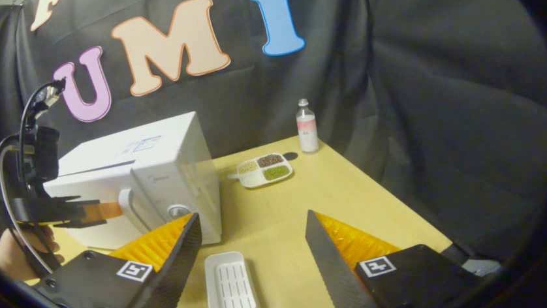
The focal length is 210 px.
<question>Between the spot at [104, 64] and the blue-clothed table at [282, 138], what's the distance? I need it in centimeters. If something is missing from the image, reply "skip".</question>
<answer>skip</answer>
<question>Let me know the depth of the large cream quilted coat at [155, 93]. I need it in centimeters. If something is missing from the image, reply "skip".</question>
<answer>skip</answer>
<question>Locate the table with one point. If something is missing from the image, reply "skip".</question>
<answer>[289, 196]</answer>
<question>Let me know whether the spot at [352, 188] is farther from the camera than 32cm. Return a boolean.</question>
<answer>true</answer>
